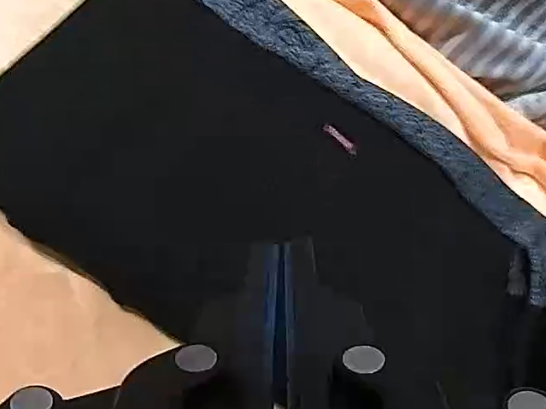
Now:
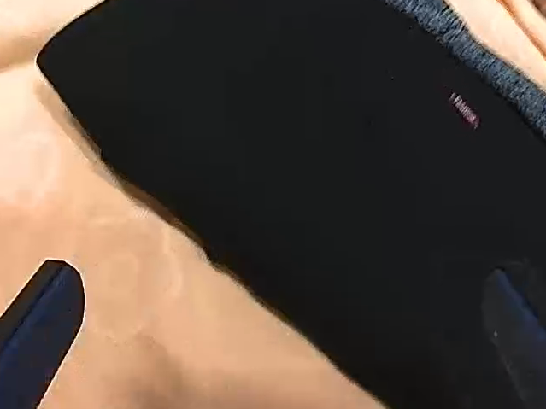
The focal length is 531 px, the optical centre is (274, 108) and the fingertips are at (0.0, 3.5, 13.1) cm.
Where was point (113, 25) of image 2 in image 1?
[8, 98]
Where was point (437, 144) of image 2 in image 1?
[313, 177]
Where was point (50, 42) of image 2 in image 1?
out of view
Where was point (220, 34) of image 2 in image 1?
[104, 98]
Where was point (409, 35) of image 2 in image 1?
[282, 74]
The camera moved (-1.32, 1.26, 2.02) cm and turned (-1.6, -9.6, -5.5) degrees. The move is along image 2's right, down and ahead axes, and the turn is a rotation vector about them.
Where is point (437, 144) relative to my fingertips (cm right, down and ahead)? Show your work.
Same point in image 1: (313, 177)
Lens distortion: too large to triangulate
Estimated depth ≈ 21.3 cm
Right of the camera ≈ 6.8 cm
Down from the camera ≈ 1.5 cm
Offset = (right, down, depth) - fingertips = (6.8, 1.5, 21.3) - (0.0, 3.5, 13.1) = (6.8, -2.0, 8.2) cm
Would the fingertips close on that exact spot? no
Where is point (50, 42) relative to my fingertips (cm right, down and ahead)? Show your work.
Same point in image 1: out of view, so can't triangulate
Estimated depth ≈ 19.9 cm
Right of the camera ≈ -9.0 cm
Down from the camera ≈ -2.7 cm
Offset = (right, down, depth) - fingertips = (-9.0, -2.7, 19.9) - (0.0, 3.5, 13.1) = (-9.0, -6.2, 6.8) cm
Would the fingertips close on that exact spot? no
